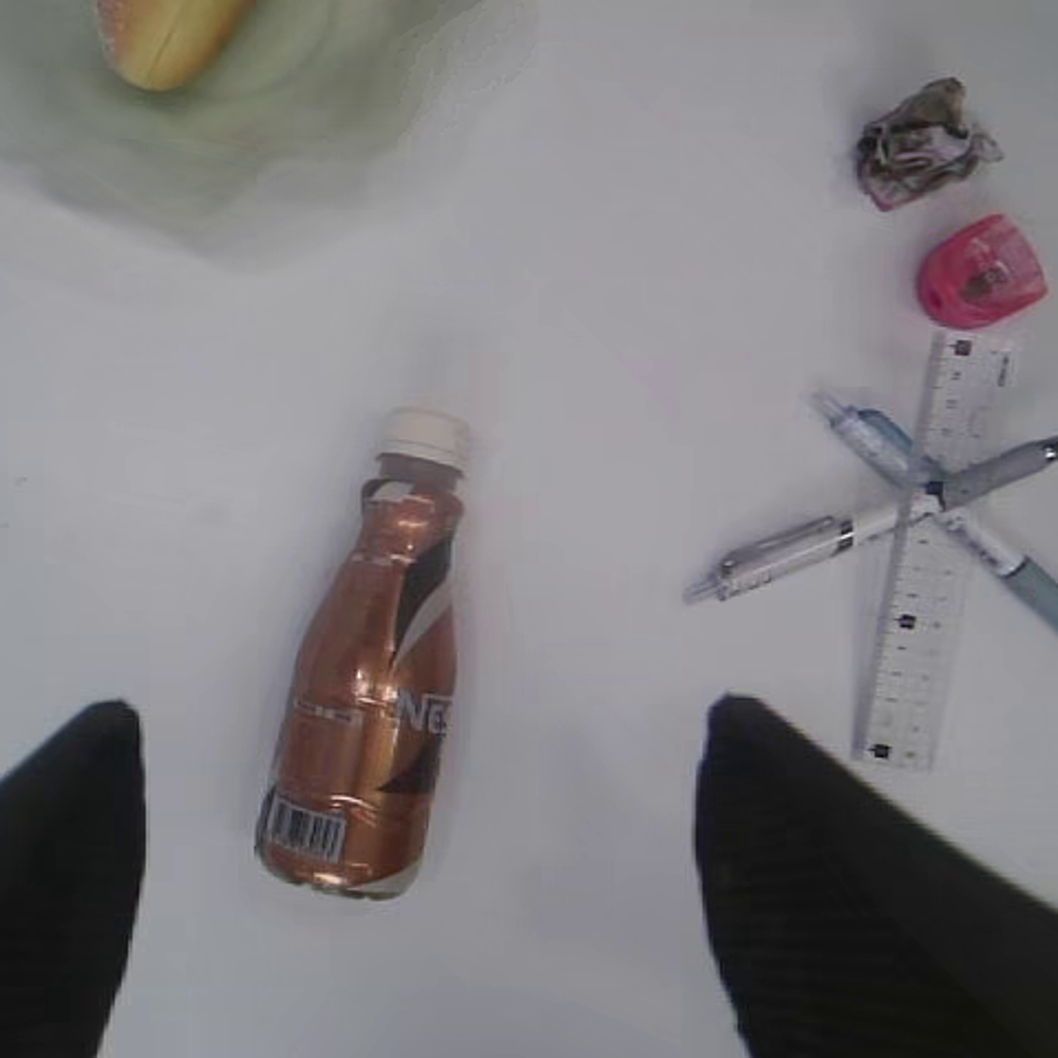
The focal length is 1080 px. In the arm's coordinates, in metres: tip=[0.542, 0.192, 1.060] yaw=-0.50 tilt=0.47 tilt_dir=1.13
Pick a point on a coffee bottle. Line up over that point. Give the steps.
Coffee bottle: at (365, 714)
Where the gripper would land: (429, 657)
Gap right in the picture: about -0.021 m
Gap up in the picture: about -0.018 m
Picture right, in the arm's axes = (cos(yaw), sin(yaw)) = (cos(-0.50), sin(-0.50)) = (0.878, -0.479)
Picture up, in the arm's axes = (-sin(yaw), cos(yaw)) = (0.479, 0.878)
Move = gap right * picture right + gap up * picture up = -0.021 * (0.878, -0.479) + (-0.018) * (0.479, 0.878) = (-0.027, -0.006) m
Target = tip + move = (0.542, 0.192) + (-0.027, -0.006) = (0.515, 0.186) m
Length of the move = sqrt((-0.027)^2 + (-0.006)^2) = 0.028 m
Lined up to begin with (within 0.02 m)? 0.028 >= 0.02, so no
